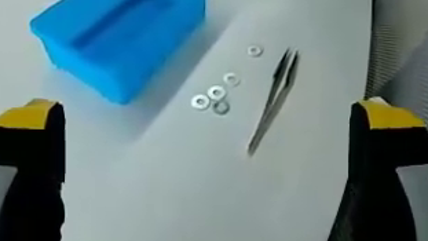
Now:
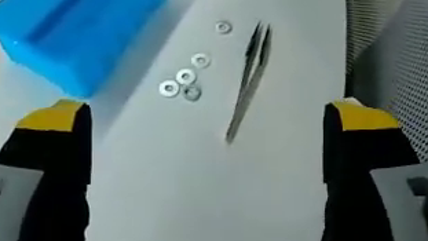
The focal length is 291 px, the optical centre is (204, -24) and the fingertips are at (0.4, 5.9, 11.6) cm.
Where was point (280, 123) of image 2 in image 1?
[299, 140]
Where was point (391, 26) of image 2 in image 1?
[411, 59]
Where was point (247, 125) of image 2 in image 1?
[269, 139]
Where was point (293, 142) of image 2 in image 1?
[310, 158]
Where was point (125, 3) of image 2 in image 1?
[167, 22]
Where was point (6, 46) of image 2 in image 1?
[50, 50]
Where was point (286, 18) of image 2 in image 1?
[316, 45]
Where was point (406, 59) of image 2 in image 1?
[422, 90]
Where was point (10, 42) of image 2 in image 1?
[55, 47]
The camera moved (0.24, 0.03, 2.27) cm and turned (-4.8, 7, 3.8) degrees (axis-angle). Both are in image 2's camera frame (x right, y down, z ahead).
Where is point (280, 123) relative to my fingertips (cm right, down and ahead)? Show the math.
Match in image 1: (299, 140)
Lens distortion: too large to triangulate
Estimated depth ~ 18.7 cm
Right of the camera ~ 5.5 cm
Down from the camera ~ 10.6 cm
Offset = (right, down, depth) - fingertips = (5.5, 10.6, 18.7) - (0.4, 5.9, 11.6) = (5.1, 4.7, 7.1) cm
Between the fingers? no
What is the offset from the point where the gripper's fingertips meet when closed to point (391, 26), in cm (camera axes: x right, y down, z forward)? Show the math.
Match in image 1: (411, 59)
Lens distortion: too large to triangulate
Estimated depth ~ 24.3 cm
Right of the camera ~ 18.6 cm
Down from the camera ~ 5.0 cm
Offset = (right, down, depth) - fingertips = (18.6, 5.0, 24.3) - (0.4, 5.9, 11.6) = (18.2, -0.9, 12.7) cm
Between the fingers? no
